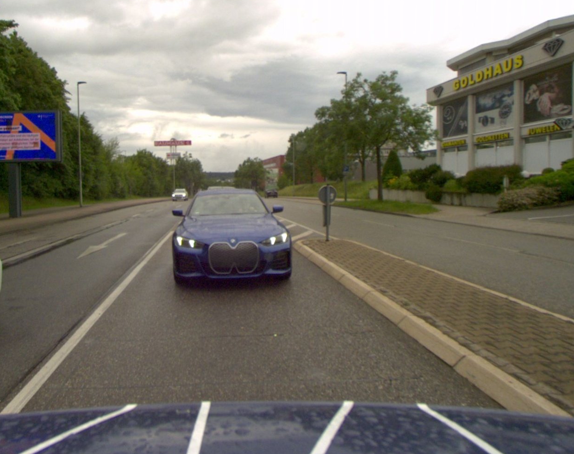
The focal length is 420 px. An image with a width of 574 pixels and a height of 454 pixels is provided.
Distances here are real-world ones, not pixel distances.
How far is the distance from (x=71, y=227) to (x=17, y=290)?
39.8 feet

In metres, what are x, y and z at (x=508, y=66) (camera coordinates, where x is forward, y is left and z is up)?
(33.64, -15.62, 11.90)

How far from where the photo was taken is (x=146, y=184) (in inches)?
2977

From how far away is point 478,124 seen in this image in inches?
1533

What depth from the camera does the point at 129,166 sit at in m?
69.2

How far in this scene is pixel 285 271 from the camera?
6.46m

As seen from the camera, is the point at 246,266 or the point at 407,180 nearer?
the point at 246,266

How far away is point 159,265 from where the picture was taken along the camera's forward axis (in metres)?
8.71

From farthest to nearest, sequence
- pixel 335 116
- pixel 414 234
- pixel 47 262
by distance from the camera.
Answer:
pixel 335 116 → pixel 414 234 → pixel 47 262

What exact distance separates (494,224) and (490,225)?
681 mm

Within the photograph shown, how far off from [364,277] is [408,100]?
76.5 ft

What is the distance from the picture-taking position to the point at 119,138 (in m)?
54.7

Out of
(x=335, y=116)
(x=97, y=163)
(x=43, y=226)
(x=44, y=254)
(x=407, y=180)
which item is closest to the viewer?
(x=44, y=254)

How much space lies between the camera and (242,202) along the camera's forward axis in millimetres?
8014

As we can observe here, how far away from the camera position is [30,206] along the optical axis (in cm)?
2983

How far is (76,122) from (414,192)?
31.8 metres

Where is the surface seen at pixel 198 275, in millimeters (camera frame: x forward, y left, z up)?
(6038, 1331, -694)

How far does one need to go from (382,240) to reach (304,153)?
67526mm

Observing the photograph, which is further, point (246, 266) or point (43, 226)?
point (43, 226)

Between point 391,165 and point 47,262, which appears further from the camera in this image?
point 391,165

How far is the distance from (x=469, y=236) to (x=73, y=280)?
38.6 ft

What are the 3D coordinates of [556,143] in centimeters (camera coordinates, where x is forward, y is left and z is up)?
(3158, -1727, 570)

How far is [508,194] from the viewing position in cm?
2245
